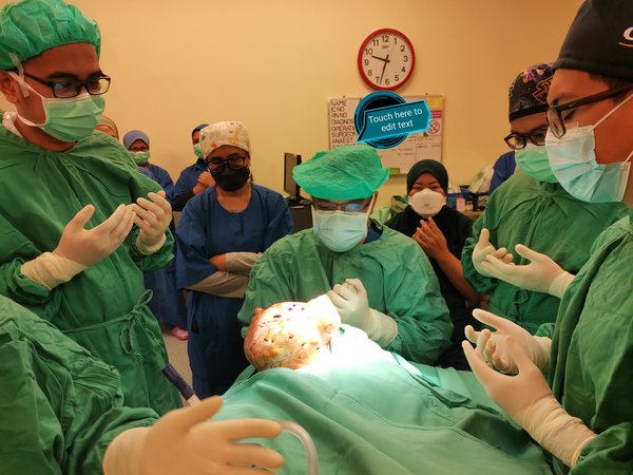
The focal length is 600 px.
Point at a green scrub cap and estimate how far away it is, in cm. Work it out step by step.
Pixel: (342, 173)
Edges: (294, 178), (388, 169)
Apparent size = √((388 - 294)² + (178 - 169)²) = 94 px
True size ≈ 22.3 cm
Distance = focal length · true size / apparent size = 600 · 22.3 / 94 = 142.3 cm
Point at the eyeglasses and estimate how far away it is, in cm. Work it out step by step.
Pixel: (74, 86)
Edges: (24, 75), (109, 87)
Apparent size = √((109 - 24)² + (87 - 75)²) = 86 px
True size ≈ 17.2 cm
Distance = focal length · true size / apparent size = 600 · 17.2 / 86 = 120.0 cm
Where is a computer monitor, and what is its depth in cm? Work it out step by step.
Pixel: (289, 178)
Edges: (289, 153), (294, 203)
Apparent size = √((294 - 289)² + (203 - 153)²) = 50 px
True size ≈ 23.0 cm
Distance = focal length · true size / apparent size = 600 · 23.0 / 50 = 276.0 cm
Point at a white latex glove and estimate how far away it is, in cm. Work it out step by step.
Pixel: (532, 403)
Edges: (464, 341), (579, 452)
Apparent size = √((579 - 464)² + (452 - 341)²) = 160 px
True size ≈ 25.6 cm
Distance = focal length · true size / apparent size = 600 · 25.6 / 160 = 96.0 cm
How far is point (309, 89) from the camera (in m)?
2.908
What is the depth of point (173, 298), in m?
2.716
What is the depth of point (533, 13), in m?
2.922
